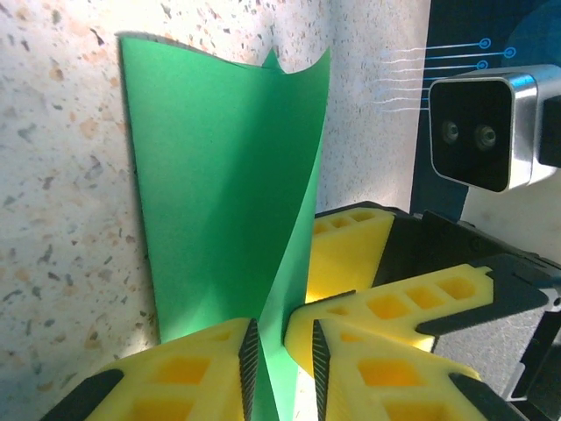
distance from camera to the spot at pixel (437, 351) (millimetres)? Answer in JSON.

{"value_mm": 87}

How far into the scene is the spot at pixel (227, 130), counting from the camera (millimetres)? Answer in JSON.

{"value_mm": 108}

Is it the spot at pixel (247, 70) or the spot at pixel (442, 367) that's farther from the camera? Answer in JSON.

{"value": "spot at pixel (247, 70)"}

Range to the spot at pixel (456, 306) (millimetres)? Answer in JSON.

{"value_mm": 94}

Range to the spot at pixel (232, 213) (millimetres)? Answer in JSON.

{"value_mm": 111}

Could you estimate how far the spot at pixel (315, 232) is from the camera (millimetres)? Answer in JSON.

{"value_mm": 150}

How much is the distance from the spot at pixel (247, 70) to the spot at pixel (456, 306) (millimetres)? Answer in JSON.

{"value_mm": 98}

